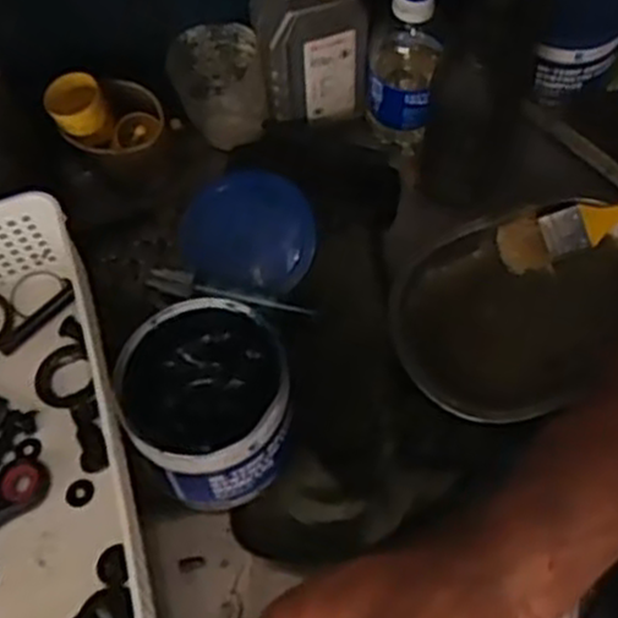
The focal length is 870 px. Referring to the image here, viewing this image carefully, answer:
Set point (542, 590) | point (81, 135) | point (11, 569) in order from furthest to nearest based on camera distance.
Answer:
point (81, 135)
point (11, 569)
point (542, 590)

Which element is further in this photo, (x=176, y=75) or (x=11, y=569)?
(x=176, y=75)

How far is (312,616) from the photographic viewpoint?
33.4 cm

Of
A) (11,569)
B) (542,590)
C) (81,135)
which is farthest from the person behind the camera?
(81,135)

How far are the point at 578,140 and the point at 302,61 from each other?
241 millimetres

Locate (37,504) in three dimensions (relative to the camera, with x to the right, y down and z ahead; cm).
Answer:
(-16.4, 11.5, 57.7)

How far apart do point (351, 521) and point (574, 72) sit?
390 millimetres

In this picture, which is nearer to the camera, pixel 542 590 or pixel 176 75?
pixel 542 590

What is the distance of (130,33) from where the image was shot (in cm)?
63.9

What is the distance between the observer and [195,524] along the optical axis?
0.593m

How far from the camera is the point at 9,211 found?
60.3 centimetres

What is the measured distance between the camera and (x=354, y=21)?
61.1 centimetres

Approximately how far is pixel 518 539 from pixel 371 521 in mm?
245

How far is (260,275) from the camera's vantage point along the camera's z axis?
2.218 feet

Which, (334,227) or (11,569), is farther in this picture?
(334,227)

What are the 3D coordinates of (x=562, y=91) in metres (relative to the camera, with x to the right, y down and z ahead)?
(0.216, -0.185, 0.704)

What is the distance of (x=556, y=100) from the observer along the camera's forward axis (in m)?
0.716

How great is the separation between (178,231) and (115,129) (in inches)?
3.58

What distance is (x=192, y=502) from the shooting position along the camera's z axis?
0.579 meters

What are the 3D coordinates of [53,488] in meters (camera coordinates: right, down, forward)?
(-0.157, 0.107, 0.583)

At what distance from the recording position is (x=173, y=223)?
69.3cm

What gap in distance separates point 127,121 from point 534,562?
45.4 cm

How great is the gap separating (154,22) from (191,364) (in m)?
0.253
